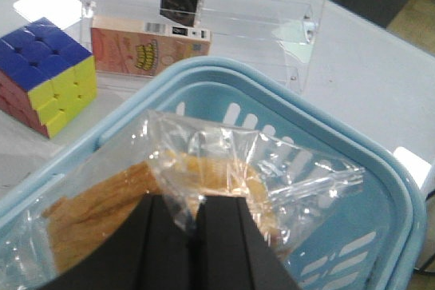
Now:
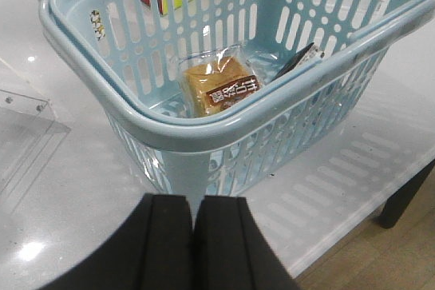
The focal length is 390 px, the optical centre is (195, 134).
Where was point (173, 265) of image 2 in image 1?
on the gripper
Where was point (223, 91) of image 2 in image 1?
out of view
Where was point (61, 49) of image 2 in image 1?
out of view
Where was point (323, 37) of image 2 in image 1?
hidden
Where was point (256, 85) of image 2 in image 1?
hidden
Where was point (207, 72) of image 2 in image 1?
hidden
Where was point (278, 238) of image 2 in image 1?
out of view
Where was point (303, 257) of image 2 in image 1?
out of view
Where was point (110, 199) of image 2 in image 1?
out of view
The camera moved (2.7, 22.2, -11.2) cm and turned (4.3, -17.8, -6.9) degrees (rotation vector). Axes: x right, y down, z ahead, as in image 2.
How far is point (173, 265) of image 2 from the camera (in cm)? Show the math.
In image 1: it moves with the camera, so can't triangulate
Depth: about 8.2 cm
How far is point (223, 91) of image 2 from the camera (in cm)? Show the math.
In image 1: out of view, so can't triangulate
Depth: about 43.5 cm
